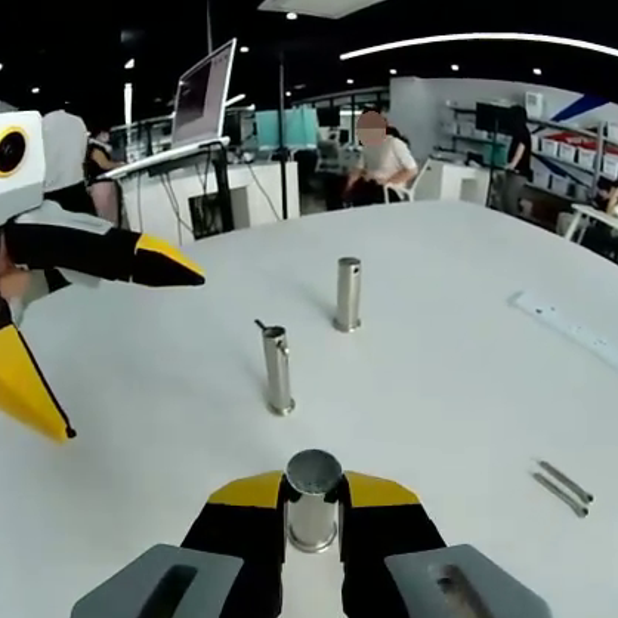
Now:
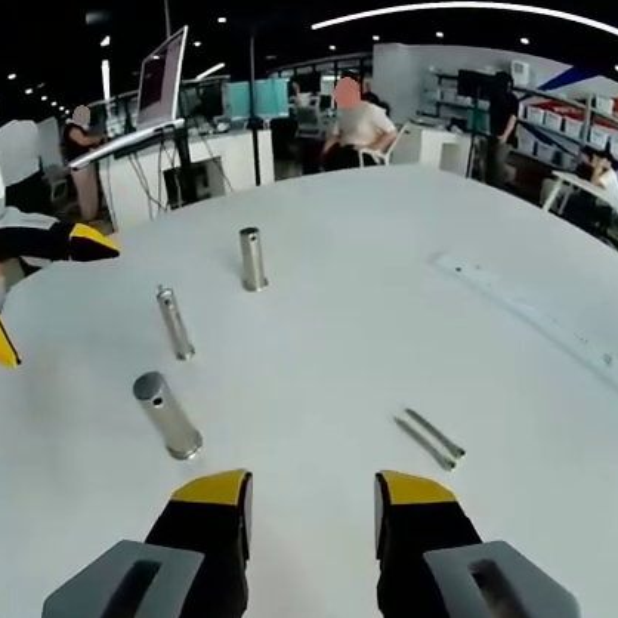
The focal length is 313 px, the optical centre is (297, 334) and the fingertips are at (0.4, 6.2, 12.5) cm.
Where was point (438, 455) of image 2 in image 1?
[574, 505]
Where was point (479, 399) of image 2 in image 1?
[593, 443]
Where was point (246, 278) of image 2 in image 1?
[336, 317]
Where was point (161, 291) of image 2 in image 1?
[268, 330]
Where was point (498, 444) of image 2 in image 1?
[615, 484]
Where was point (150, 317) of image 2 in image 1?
[221, 357]
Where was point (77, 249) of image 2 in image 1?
[143, 267]
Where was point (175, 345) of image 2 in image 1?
[271, 397]
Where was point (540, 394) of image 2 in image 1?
out of view
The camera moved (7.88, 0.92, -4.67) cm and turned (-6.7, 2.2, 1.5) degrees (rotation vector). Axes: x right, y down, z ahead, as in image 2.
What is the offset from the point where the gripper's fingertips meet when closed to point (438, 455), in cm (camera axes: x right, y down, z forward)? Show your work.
Match in image 1: (574, 505)
Lens distortion: too large to triangulate
Depth ≈ 18.0 cm
Right of the camera ≈ 9.3 cm
Down from the camera ≈ 8.0 cm
Offset = (right, down, depth) − fingertips = (9.3, 8.0, 18.0) − (0.4, 6.2, 12.5) = (8.9, 1.8, 5.5) cm
Is that point where the fingertips would close? no
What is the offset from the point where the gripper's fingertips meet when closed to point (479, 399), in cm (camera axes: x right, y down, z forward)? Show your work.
Match in image 1: (593, 443)
Lens distortion: too large to triangulate
Depth ≈ 20.9 cm
Right of the camera ≈ 14.1 cm
Down from the camera ≈ 5.1 cm
Offset = (right, down, depth) − fingertips = (14.1, 5.1, 20.9) − (0.4, 6.2, 12.5) = (13.7, -1.1, 8.4) cm
Is that point where the fingertips would close? no
